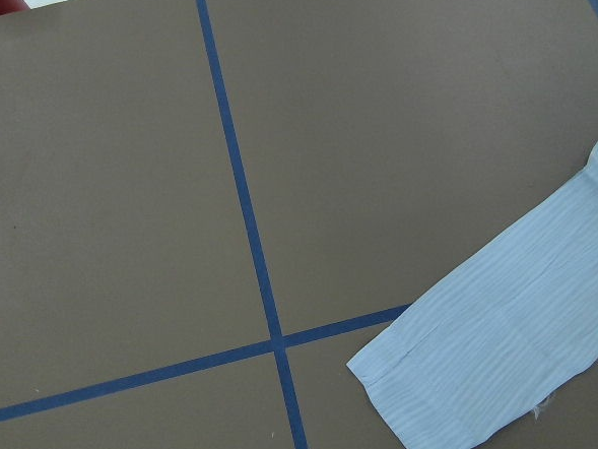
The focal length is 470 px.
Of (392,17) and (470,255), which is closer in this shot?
(470,255)

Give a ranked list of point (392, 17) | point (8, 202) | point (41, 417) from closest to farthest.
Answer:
point (41, 417)
point (8, 202)
point (392, 17)

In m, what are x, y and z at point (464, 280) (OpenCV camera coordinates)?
(0.142, 0.048, 0.404)

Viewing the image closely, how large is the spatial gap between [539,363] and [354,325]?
0.502 feet

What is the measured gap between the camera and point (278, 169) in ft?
1.440

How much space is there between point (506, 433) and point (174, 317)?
28.5 cm

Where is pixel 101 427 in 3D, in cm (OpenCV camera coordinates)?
(-15.9, 16.3, 38.1)

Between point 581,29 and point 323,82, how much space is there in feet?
0.884

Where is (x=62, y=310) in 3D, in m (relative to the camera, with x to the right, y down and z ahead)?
(-0.203, 0.074, 0.408)

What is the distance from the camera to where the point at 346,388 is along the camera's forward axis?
38.4 centimetres

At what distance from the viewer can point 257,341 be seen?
39.6cm

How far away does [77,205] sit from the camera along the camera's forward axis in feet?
1.426

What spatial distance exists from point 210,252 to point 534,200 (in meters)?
0.295

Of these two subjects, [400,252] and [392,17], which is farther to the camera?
[392,17]

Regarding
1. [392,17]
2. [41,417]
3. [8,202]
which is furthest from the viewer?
[392,17]

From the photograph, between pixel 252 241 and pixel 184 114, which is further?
pixel 184 114

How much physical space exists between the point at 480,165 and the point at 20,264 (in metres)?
0.424

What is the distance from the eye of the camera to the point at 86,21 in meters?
0.490

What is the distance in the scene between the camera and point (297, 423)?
14.86 inches

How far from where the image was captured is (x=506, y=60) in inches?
18.27

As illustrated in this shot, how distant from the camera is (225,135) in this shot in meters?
0.450

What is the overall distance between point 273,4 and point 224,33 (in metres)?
0.060

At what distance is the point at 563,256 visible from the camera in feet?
1.333
